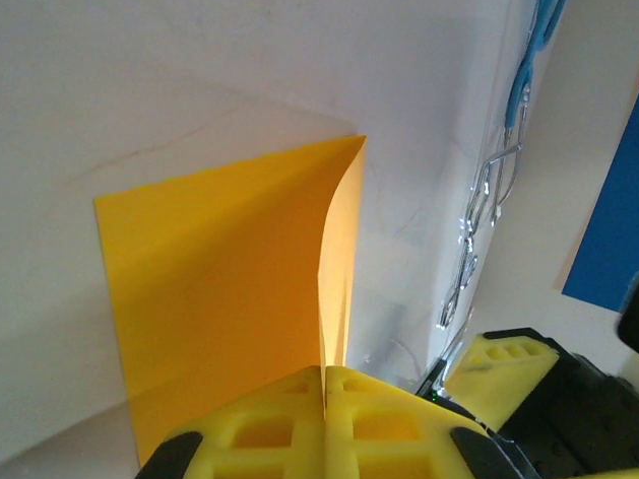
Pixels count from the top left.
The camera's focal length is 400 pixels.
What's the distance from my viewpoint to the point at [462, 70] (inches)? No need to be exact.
9
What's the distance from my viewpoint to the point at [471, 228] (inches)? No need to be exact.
16
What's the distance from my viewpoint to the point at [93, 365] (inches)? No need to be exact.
3
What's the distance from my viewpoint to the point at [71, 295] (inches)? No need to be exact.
3
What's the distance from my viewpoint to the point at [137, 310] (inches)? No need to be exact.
3
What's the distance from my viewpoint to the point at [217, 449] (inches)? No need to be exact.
2
